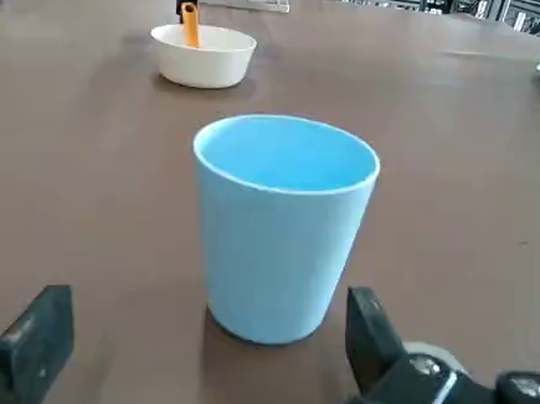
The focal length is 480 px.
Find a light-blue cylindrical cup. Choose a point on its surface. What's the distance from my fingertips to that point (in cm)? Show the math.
Where the fingertips would meet: at (212, 294), depth ≈ 15.6 cm
Light-blue cylindrical cup: at (287, 239), depth ≈ 17.8 cm
Forward = object depth - fingertip depth = 17.8 - 15.6 = 2.2 cm
Right of the fingertips ≈ 2.7 cm
Down from the fingertips ≈ -1.3 cm
Straight-line distance = √(forward² + right² + down²) = √(2.2² + 2.7² + (-1.3)²) = 3.7 cm
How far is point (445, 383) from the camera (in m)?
0.091
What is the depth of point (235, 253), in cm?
18.7
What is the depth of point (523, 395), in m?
0.087
